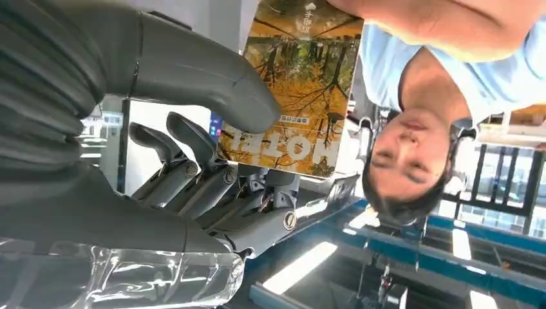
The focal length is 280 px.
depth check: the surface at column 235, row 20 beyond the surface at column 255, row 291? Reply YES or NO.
NO
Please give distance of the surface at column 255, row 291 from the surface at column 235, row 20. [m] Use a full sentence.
The direct distance between the surface at column 255, row 291 and the surface at column 235, row 20 works out to 2.25 m.
